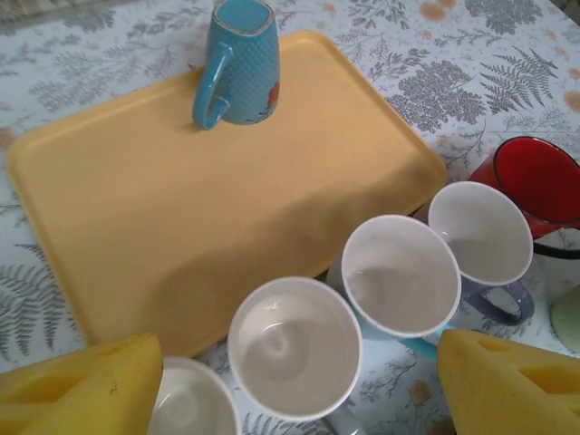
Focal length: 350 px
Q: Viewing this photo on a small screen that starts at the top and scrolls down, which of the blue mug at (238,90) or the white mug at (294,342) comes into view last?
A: The white mug
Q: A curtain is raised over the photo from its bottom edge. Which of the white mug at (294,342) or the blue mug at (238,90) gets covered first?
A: The white mug
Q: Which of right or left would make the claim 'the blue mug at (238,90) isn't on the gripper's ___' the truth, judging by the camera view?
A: Right
